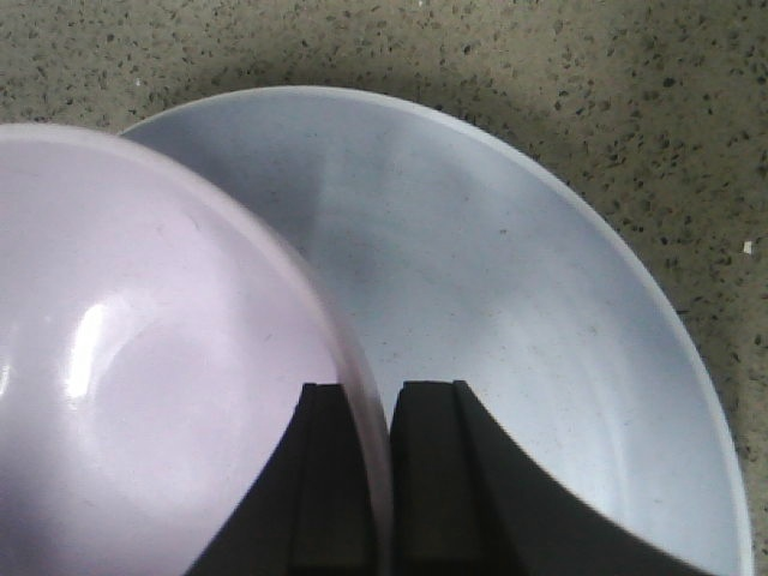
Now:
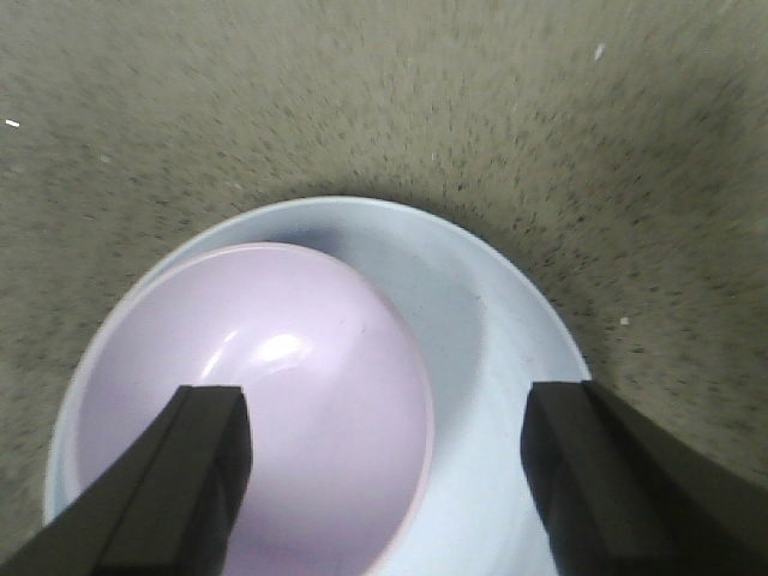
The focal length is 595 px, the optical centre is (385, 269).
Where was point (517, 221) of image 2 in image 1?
[562, 96]
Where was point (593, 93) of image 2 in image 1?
out of view
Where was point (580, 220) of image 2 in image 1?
[667, 83]
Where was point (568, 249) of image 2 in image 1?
[649, 134]
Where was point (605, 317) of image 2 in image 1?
[715, 243]
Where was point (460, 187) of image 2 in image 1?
[466, 50]
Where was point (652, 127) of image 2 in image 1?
out of view
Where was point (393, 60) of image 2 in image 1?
out of view
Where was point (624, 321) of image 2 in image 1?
[748, 247]
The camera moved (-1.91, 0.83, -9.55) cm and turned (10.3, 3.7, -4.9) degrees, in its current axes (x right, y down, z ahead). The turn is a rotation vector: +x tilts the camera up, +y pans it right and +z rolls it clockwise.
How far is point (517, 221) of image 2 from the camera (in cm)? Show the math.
In image 1: (562, 96)
Lens distortion: small
Corrected for the turn = (562, 96) rotated by (-10.3, -3.7, 4.9) degrees = (525, 222)
Shift in x = 525 - 517 = 8 px, too small to triangulate
Depth by eye ≈ 27.6 cm
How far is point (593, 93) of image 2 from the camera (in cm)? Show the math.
In image 1: out of view, so can't triangulate
Depth by eye ≈ 29.1 cm
